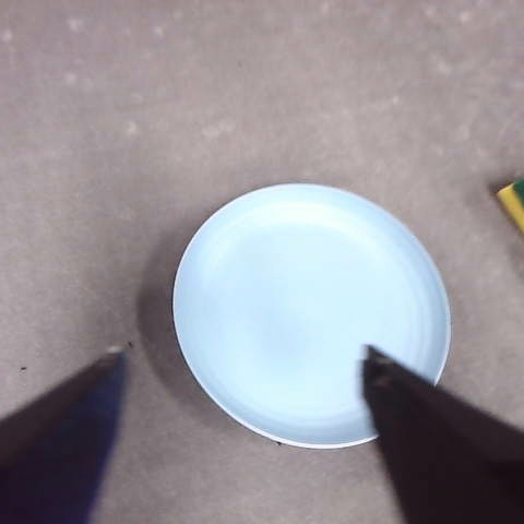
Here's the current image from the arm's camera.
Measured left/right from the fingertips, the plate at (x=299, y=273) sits 44 mm to the right.
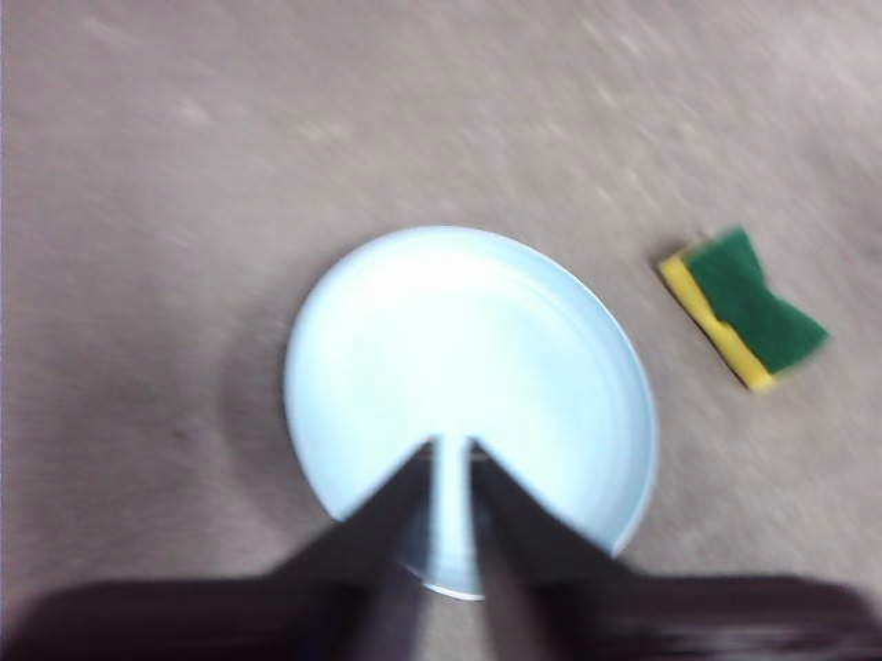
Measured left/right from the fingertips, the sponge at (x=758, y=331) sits 201 mm to the right.
